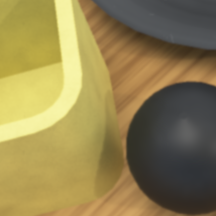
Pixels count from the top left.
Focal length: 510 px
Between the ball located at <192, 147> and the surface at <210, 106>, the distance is 19 millimeters.
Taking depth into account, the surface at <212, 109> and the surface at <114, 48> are 109 millimeters apart.
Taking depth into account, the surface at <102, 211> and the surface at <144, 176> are 50 millimeters apart.
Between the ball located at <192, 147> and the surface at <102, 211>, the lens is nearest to the ball located at <192, 147>.
